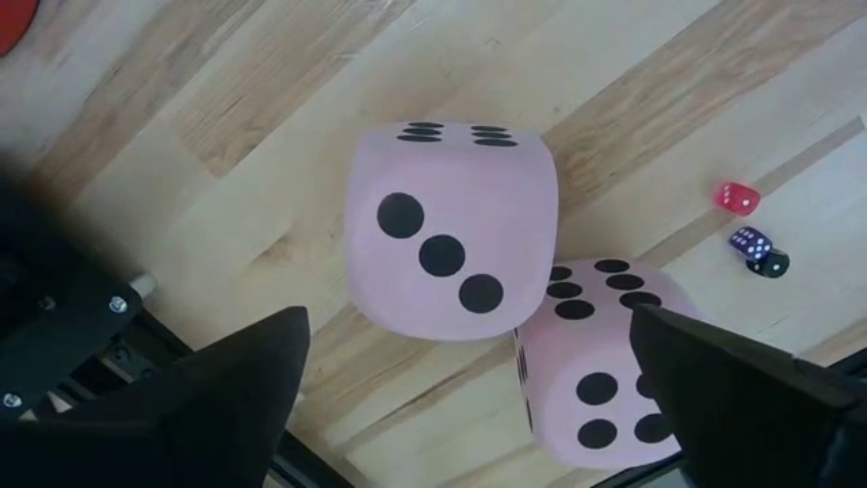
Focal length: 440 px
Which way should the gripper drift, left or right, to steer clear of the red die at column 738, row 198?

left

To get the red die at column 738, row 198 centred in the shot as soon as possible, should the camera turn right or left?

right

